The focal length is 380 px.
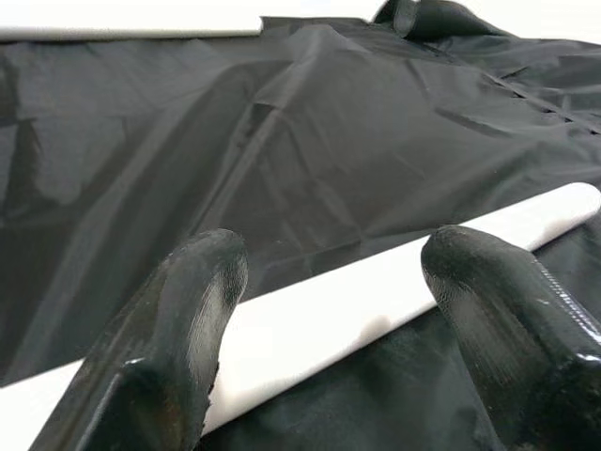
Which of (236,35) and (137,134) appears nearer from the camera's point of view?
(137,134)

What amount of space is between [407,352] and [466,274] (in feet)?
0.24

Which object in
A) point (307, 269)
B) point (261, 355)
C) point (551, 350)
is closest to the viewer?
point (551, 350)

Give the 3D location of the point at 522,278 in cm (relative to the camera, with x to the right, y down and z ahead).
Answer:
(3.9, 1.0, 6.8)

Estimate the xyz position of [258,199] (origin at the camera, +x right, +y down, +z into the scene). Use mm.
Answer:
(-25, -14, 214)

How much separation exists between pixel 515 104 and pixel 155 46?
388 mm

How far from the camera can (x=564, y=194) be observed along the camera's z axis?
0.23m

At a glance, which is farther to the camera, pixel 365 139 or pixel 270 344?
pixel 365 139

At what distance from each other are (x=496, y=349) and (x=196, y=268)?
5.7 centimetres

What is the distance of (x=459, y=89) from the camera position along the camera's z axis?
409mm

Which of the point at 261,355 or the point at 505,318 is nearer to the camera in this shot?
the point at 505,318

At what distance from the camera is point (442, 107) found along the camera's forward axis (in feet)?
1.20

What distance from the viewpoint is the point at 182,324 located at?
0.06m

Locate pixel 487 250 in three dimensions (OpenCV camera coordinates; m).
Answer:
(0.038, 0.005, 0.078)

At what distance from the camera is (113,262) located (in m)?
0.16

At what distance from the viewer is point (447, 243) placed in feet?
0.30

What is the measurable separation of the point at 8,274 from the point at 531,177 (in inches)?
12.37

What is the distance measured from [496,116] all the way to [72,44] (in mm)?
422

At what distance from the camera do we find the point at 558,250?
0.713ft

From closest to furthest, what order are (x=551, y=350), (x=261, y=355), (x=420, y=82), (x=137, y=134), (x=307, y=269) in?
(x=551, y=350)
(x=261, y=355)
(x=307, y=269)
(x=137, y=134)
(x=420, y=82)

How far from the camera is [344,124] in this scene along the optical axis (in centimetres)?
30.7

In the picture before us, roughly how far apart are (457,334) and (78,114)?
11.27 inches

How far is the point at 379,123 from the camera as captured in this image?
31.7 cm
